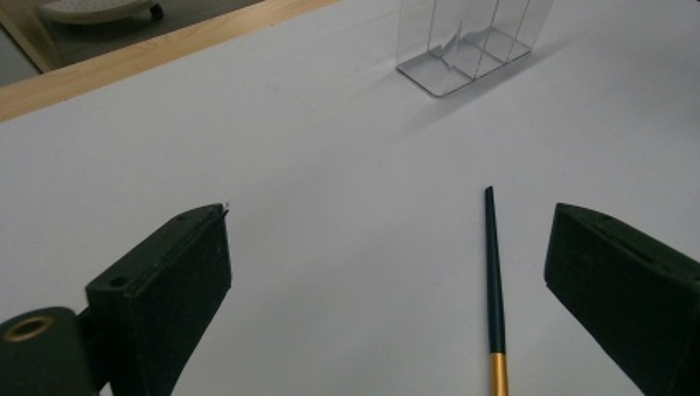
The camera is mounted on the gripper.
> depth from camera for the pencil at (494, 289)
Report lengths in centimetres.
Somewhere near 19 cm.
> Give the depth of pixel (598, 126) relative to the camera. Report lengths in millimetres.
Approximately 272 mm.
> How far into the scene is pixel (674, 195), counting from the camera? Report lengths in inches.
I'd estimate 9 in.
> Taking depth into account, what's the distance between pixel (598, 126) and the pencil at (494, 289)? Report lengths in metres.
About 0.17 m.
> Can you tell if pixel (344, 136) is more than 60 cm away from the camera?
No
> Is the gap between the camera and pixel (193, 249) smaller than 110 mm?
Yes
